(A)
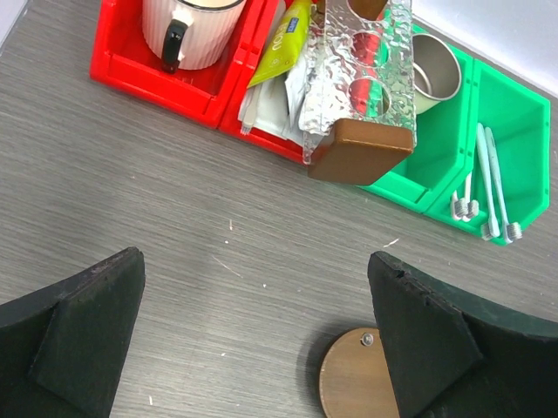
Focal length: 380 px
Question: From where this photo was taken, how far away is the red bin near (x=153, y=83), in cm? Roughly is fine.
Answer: 33 cm

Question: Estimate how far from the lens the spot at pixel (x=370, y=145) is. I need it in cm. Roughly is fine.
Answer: 27 cm

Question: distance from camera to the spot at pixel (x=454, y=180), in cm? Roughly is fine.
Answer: 40 cm

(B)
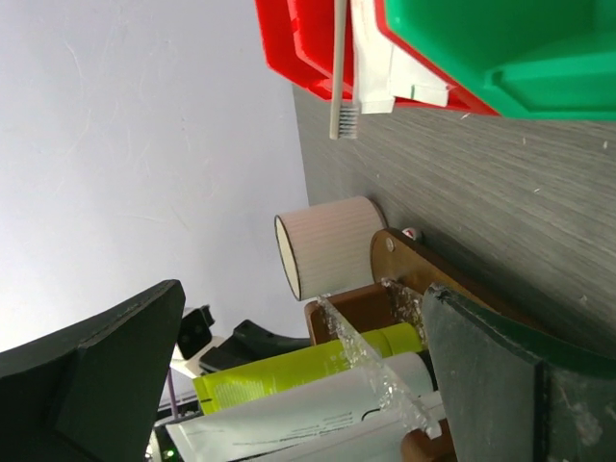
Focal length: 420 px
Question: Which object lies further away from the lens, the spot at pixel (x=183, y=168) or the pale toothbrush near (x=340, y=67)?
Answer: The spot at pixel (x=183, y=168)

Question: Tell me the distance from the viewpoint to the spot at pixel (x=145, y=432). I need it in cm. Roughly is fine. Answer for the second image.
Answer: 11 cm

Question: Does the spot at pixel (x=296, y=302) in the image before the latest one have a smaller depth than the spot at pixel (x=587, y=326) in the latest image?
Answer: No

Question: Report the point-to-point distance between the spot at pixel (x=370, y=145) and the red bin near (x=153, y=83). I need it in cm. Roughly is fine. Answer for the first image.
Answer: 20 cm

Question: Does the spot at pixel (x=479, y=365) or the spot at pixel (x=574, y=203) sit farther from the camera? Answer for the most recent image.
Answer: The spot at pixel (x=574, y=203)

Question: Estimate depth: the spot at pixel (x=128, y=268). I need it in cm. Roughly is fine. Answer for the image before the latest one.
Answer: 13 cm

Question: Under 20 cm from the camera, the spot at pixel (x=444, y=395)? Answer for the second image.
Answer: Yes

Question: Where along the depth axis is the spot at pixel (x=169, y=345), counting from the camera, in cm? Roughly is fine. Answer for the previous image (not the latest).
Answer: 32 cm

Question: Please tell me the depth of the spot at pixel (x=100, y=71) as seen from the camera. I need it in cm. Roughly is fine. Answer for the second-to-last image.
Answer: 32 cm

